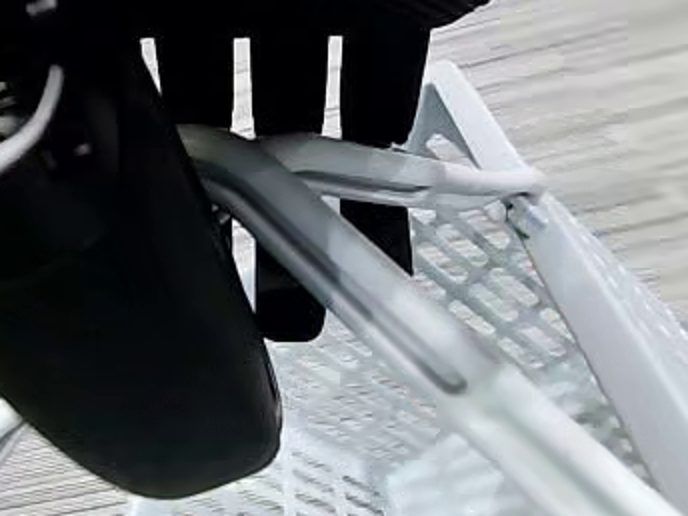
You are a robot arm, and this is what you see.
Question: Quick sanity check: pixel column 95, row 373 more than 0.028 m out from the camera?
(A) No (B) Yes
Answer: (B) Yes

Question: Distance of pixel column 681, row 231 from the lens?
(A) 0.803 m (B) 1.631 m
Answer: (A) 0.803 m

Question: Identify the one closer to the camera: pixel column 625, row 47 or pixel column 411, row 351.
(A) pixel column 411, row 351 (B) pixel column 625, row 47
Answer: (A) pixel column 411, row 351

